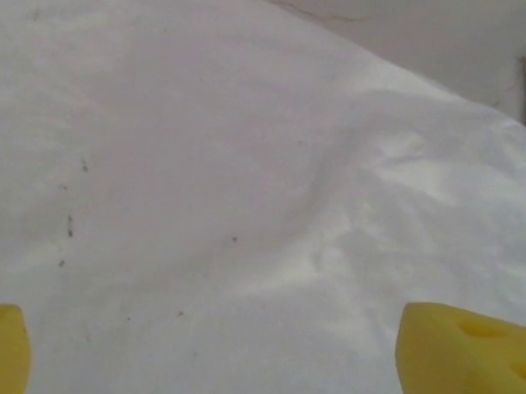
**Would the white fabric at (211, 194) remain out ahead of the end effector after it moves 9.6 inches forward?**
No.

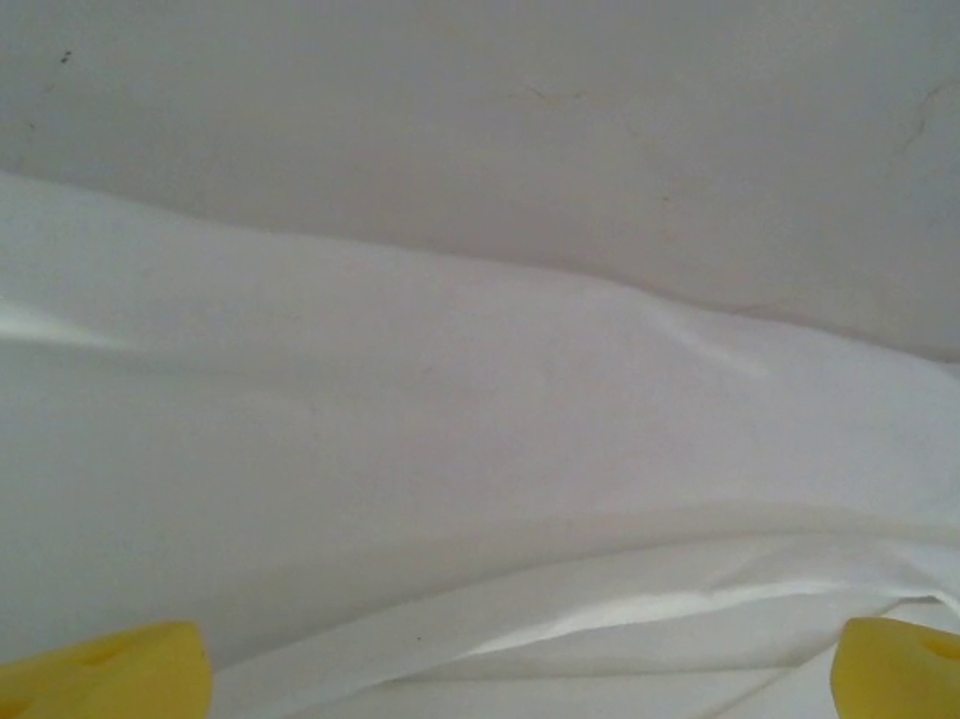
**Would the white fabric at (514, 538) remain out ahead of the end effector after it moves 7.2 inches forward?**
No.

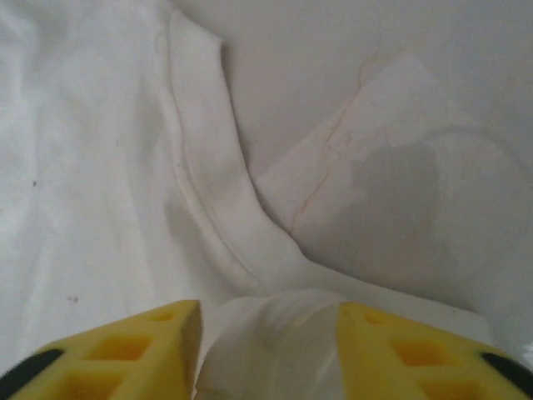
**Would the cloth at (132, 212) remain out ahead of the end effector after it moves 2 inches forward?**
Yes.

